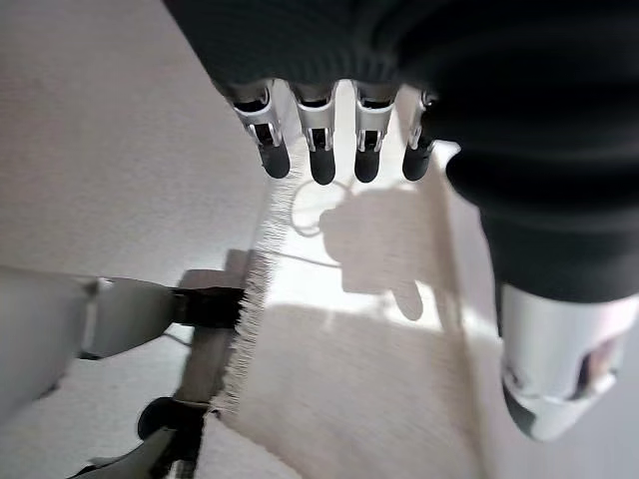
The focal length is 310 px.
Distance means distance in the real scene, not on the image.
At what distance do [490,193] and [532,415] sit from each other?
0.106 metres

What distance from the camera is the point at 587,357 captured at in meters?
0.087

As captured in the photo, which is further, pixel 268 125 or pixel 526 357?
pixel 268 125

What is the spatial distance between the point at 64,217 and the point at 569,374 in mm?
931

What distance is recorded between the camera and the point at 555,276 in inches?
2.87

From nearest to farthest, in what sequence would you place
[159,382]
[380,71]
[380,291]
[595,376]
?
[380,71] → [595,376] → [380,291] → [159,382]

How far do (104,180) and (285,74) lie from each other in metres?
0.867

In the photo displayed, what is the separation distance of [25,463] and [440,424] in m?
0.821

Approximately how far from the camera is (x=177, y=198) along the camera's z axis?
2.478ft

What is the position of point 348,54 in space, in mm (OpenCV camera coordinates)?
(5, -42, 65)

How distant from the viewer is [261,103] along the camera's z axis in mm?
117

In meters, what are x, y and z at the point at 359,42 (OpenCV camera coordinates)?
(0.007, -0.042, 0.062)

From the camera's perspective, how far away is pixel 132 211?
2.423ft

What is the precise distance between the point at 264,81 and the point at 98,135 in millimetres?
920

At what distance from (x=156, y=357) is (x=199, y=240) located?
26.5 cm

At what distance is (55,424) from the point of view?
619 mm

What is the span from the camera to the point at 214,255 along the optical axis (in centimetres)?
71.8

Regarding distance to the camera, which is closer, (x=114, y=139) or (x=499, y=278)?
(x=499, y=278)

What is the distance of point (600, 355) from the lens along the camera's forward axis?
84mm

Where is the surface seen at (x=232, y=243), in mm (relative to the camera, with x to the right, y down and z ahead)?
(-220, -31, 729)

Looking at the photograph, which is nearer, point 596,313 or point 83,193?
point 596,313

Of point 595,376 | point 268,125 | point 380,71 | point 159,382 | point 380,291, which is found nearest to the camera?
point 380,71

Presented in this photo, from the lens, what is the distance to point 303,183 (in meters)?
0.271
